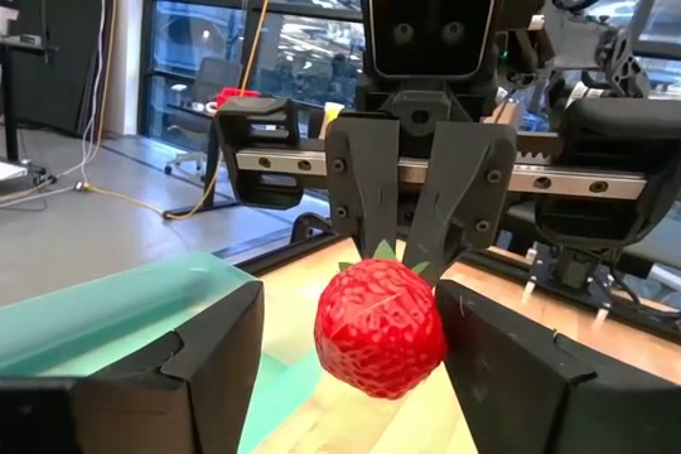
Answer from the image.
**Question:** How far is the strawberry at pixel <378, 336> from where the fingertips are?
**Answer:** 2.2cm

